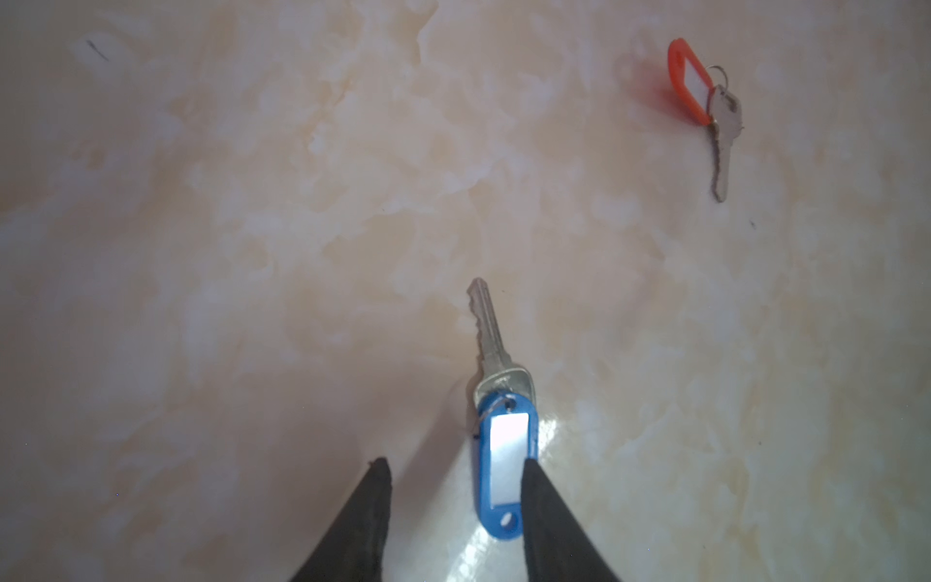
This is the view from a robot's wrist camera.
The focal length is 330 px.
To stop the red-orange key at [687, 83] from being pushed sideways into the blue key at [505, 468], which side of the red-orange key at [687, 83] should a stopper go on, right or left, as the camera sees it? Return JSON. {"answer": "left"}
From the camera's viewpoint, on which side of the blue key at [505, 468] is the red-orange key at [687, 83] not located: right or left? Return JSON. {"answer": "left"}
